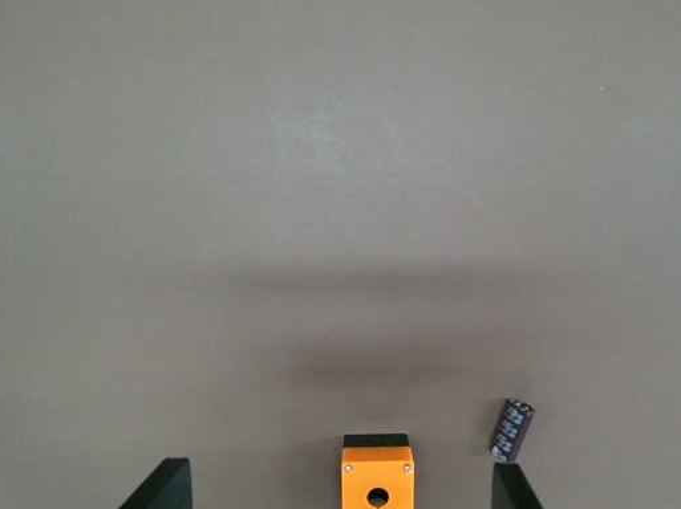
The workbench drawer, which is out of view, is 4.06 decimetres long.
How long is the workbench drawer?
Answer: The workbench drawer is 4.06 decimetres long.
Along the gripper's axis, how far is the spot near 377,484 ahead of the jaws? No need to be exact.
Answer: 0.33 metres forward.
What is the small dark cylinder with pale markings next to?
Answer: It is next to the tip of the black gripper finger on the right.
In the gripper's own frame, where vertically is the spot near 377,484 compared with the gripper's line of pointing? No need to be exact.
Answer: That's 0.17 metres down, gripper frame.
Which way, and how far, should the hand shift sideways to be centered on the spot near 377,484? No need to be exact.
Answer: Something like 0.01 metres right.
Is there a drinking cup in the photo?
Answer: No, there is no drinking cup in the photo.
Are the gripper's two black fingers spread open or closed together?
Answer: Spread open
